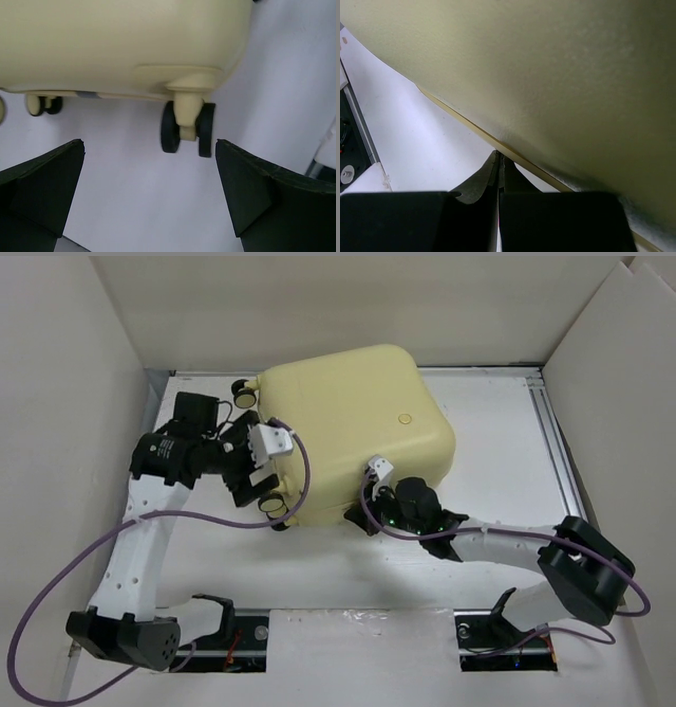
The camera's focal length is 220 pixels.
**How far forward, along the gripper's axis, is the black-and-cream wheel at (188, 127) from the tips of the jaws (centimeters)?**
4.4 cm along the approach axis.

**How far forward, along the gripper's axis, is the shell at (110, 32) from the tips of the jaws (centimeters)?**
8.0 cm along the approach axis.

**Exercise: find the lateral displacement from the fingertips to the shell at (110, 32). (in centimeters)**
My estimate is 3.0 cm to the left.

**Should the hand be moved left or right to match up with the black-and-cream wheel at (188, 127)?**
Right, no doubt.

